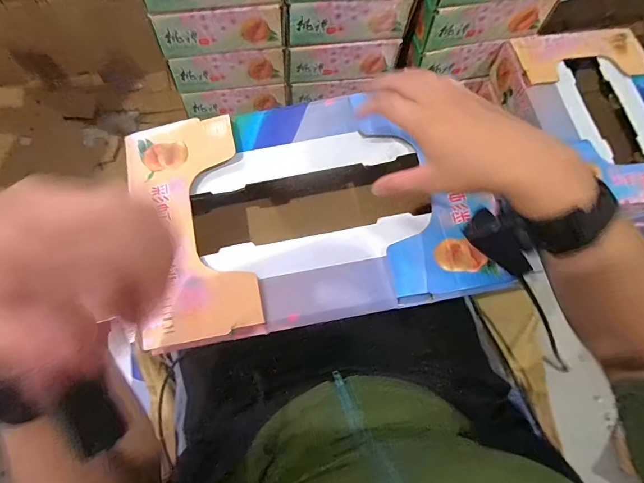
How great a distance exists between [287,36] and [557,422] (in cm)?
78.5

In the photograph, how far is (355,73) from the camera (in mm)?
880

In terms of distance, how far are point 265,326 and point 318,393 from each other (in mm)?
95

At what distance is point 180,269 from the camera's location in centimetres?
38.9

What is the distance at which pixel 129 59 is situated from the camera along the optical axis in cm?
122.2

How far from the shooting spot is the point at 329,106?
17.46 inches

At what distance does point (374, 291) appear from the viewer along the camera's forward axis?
1.306 ft

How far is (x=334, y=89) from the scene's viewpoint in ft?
2.95

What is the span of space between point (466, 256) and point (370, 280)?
0.10m

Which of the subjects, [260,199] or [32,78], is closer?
[260,199]

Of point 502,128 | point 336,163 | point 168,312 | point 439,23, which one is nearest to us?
point 502,128

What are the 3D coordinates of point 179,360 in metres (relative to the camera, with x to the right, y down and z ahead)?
(-0.192, 0.159, 0.492)

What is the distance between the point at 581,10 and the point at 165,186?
5.221ft

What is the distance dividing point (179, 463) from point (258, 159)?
14.55 inches

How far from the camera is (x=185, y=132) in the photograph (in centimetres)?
42.3

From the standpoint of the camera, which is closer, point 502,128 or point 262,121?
point 502,128

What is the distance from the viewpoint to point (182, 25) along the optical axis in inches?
27.10

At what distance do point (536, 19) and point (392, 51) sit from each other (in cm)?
27.8

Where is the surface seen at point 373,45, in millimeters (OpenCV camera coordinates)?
(105, -417, 813)

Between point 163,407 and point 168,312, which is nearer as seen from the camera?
point 168,312

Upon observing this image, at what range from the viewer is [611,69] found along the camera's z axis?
794mm

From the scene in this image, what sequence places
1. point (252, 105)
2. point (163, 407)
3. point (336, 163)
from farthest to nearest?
point (252, 105)
point (163, 407)
point (336, 163)

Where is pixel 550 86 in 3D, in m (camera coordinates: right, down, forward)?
(0.442, -0.303, 0.776)
